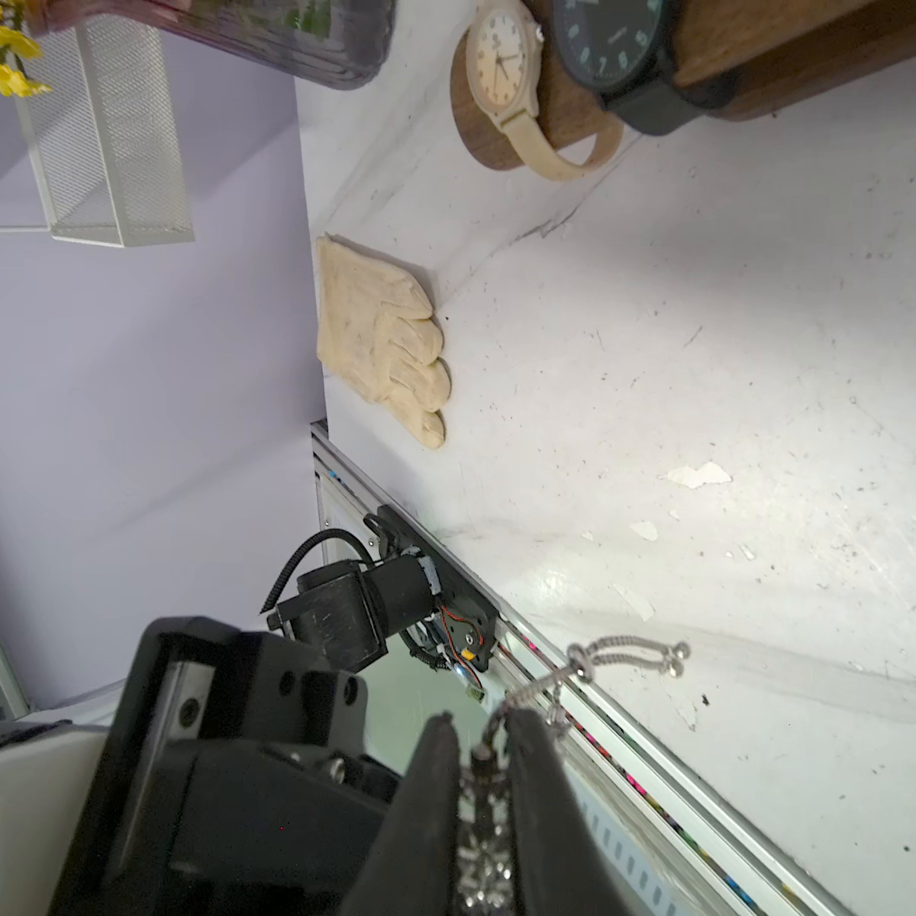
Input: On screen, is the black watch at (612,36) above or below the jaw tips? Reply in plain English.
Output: In the picture, the black watch at (612,36) is above the jaw tips.
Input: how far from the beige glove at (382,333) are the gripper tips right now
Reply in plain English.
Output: Something like 411 mm.
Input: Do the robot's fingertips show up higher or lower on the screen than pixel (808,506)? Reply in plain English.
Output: The robot's fingertips are lower in the shot.
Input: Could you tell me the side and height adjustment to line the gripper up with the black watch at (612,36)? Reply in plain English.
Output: Translate 37 mm right and 120 mm up.
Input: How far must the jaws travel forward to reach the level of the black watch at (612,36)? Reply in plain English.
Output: About 120 mm, forward only.
